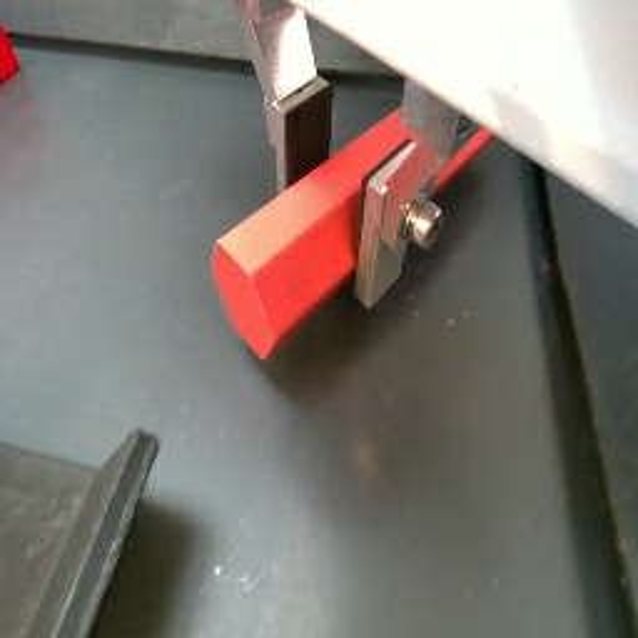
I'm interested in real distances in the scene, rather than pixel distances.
What is the direct line distance between the point at (200, 477) and the point at (83, 108)? Use a full sentence.

Between the point at (200, 477) and the point at (83, 108), the distance is 0.206 m.

depth of the point at (100, 53) relative to the point at (519, 272), how much more
Use a full sentence.

Compared with the point at (519, 272), the point at (100, 53) is farther from the lens by 0.107 m.

what is distance of the point at (223, 51) to the camera
Use a full sentence.

The depth of the point at (223, 51) is 0.250 m.

The point at (200, 477) — depth? Use a full sentence.

In camera coordinates, the point at (200, 477) has a depth of 0.125 m.

